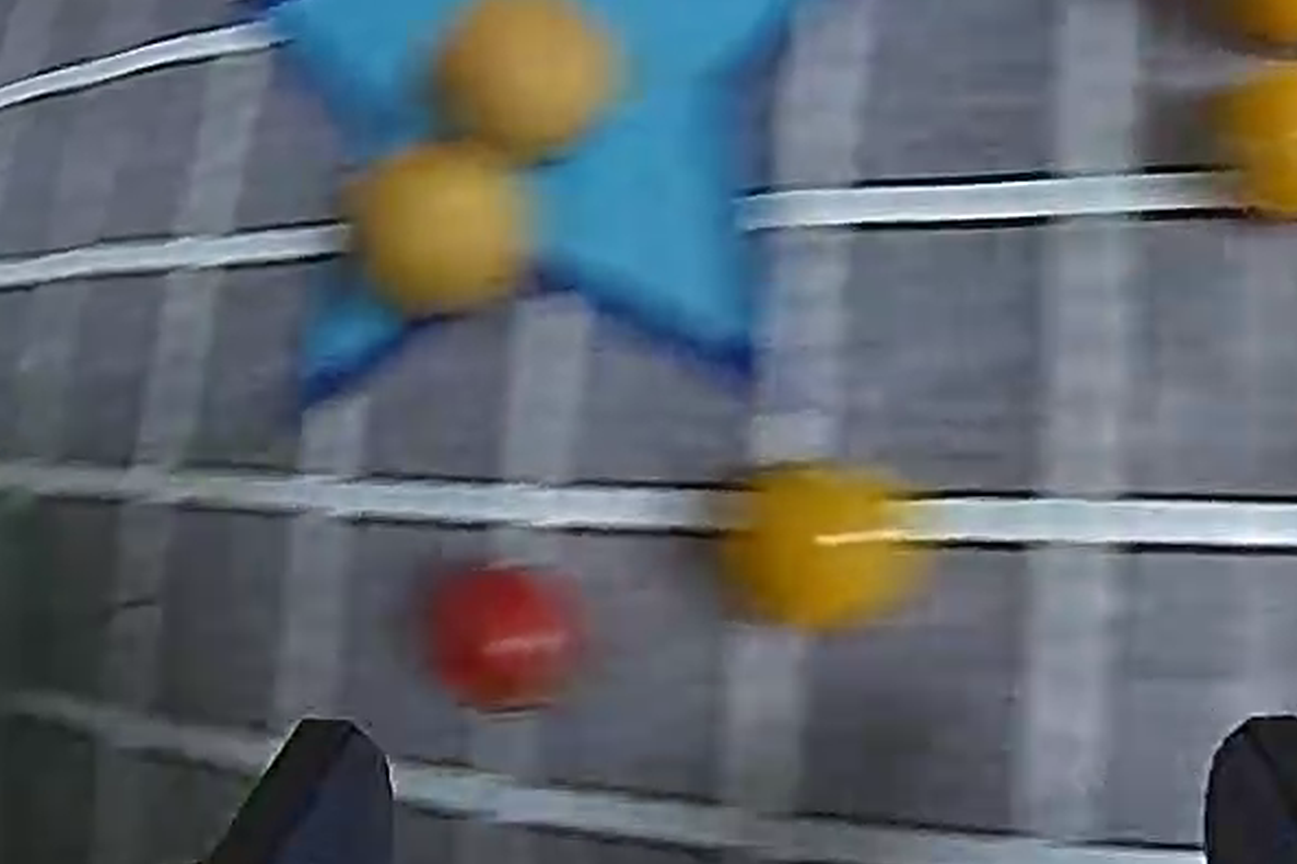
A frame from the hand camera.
Input: Hey, how wide's the red tomato? Report lengths in cm. Return JSON.
Output: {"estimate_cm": 2.1}
Input: How far is the red tomato from where the picture was taken? Report lengths in cm. Return JSON.
Output: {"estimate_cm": 17.2}
